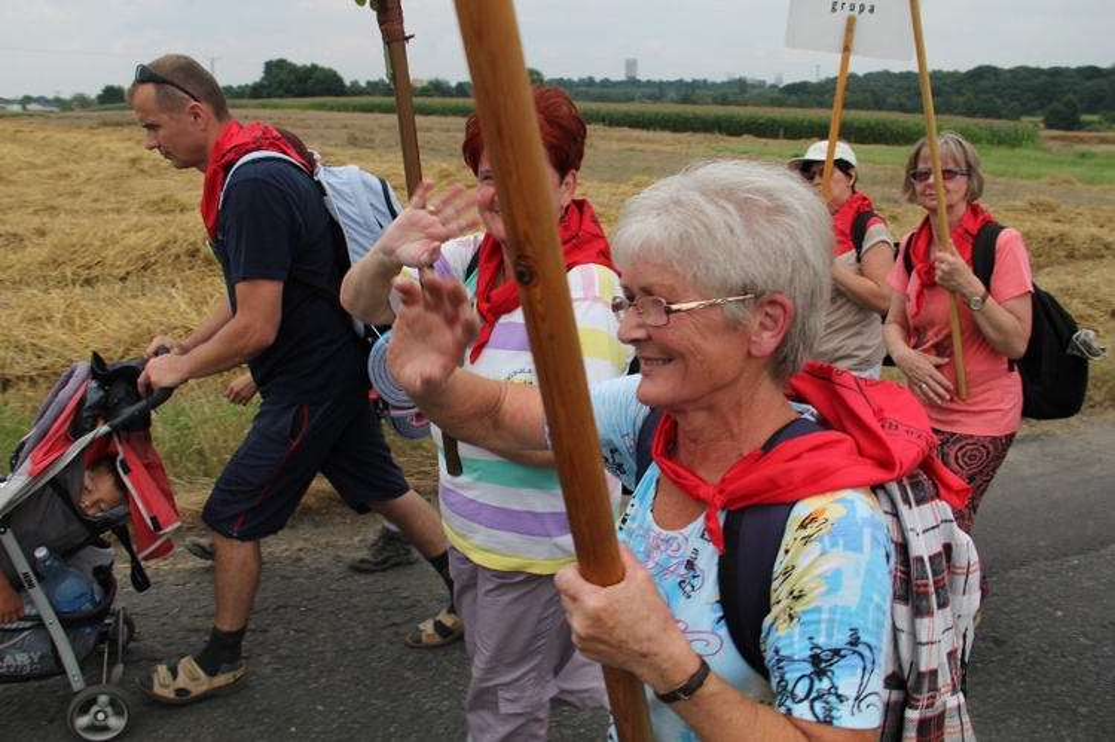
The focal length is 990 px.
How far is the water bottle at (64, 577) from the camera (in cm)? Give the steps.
Edge pixels: (34, 558), (101, 604)
Real span ≈ 24.3 cm
Span in pixels = √((101 - 34)² + (604 - 558)²) = 81 px
Depth = focal length × real span / span in pixels = 990 × 24.3 / 81 = 297.0 cm
